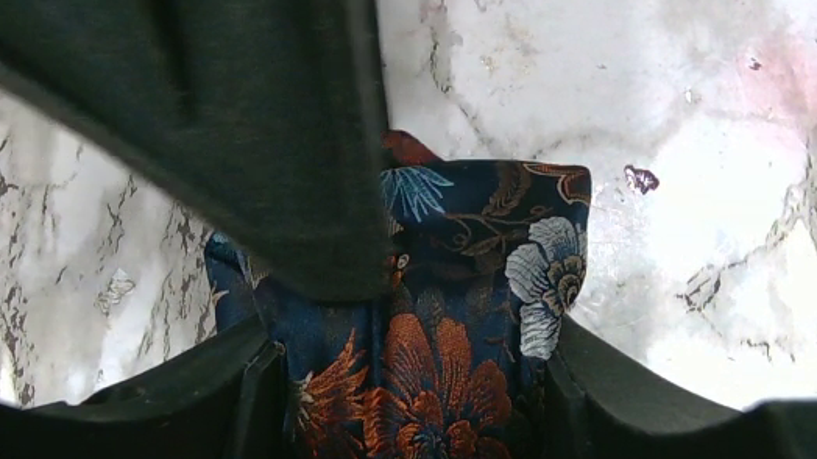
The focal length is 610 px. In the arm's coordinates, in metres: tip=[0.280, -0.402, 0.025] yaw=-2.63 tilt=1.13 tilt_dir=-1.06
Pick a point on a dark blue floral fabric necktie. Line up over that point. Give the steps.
Dark blue floral fabric necktie: at (413, 428)
Going straight down, the gripper lands at: (420, 290)
Offset right in the picture ≈ 0.001 m
Offset up in the picture ≈ -0.028 m
Picture right, in the arm's axes = (cos(yaw), sin(yaw)) = (cos(-2.63), sin(-2.63)) = (-0.872, -0.490)
Picture up, in the arm's axes = (-sin(yaw), cos(yaw)) = (0.490, -0.872)
Move = offset right * picture right + offset up * picture up = 0.001 * (-0.872, -0.490) + (-0.028) * (0.490, -0.872) = (-0.015, 0.024) m
Goal = tip + move = (0.280, -0.402) + (-0.015, 0.024) = (0.265, -0.378) m
Length of the move = sqrt((-0.015)^2 + 0.024^2) = 0.028 m
Lined up already (within 0.02 m)? 0.028 >= 0.02, so no
